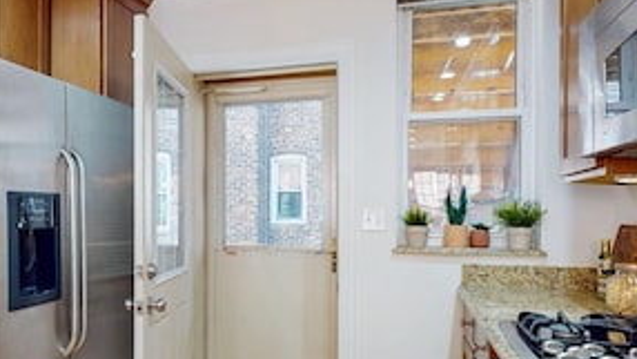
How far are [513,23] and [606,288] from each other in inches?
54.5

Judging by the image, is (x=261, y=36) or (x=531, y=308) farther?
(x=261, y=36)

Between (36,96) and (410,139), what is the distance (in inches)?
70.3

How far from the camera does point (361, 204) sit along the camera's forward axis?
2.78m

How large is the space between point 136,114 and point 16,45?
0.81m

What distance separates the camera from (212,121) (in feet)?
10.6

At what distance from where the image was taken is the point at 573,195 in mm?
2642

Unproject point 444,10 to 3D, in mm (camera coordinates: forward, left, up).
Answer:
(2924, -600, 842)

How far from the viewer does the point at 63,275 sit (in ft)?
6.39

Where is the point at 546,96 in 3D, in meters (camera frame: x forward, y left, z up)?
(2.73, -1.02, 0.37)

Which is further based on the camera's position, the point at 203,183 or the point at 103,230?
the point at 203,183

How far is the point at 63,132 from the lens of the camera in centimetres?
197

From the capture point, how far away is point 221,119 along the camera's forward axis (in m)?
3.25

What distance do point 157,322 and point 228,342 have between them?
42.5 inches

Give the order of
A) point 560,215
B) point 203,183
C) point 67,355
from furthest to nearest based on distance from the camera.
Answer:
1. point 203,183
2. point 560,215
3. point 67,355

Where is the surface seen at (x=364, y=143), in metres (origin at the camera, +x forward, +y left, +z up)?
(2.78, -0.20, 0.17)

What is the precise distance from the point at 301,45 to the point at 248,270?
131 cm

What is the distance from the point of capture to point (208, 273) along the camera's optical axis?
127 inches

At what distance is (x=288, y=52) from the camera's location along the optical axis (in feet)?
9.39

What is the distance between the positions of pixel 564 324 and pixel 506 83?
4.94ft

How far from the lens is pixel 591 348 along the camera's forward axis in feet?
4.70

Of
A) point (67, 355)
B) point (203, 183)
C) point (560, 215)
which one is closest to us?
point (67, 355)

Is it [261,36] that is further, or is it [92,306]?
[261,36]
